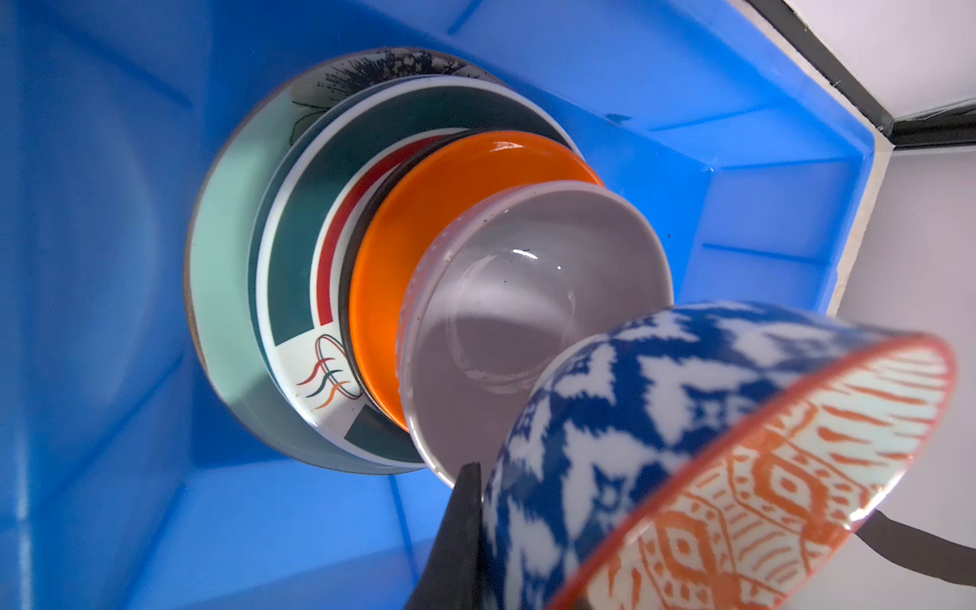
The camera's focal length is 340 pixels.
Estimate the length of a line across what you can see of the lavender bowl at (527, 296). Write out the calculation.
True size ≈ 10.3 cm
Edge pixels: (403, 409), (626, 203)
Size in pixels = sqrt((626 - 403)^2 + (409 - 203)^2) = 304 px
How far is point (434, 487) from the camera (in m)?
0.186
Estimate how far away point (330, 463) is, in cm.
16.4
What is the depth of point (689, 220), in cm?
29.6
